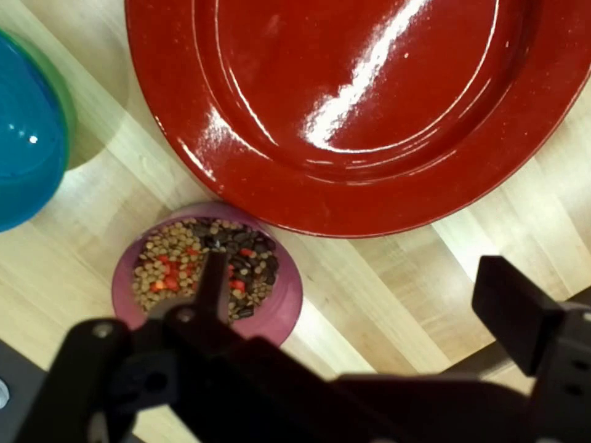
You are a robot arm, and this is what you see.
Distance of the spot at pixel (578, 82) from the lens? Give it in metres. Roughly 0.257 metres
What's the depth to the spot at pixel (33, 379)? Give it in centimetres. Roughly 34.5 centimetres
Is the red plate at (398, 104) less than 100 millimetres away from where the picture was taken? No
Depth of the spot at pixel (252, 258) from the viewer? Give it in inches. Roughly 12.0 inches
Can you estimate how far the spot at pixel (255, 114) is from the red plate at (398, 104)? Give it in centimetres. Roughly 8.8 centimetres
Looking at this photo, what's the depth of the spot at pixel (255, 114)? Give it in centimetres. Roughly 26.9 centimetres
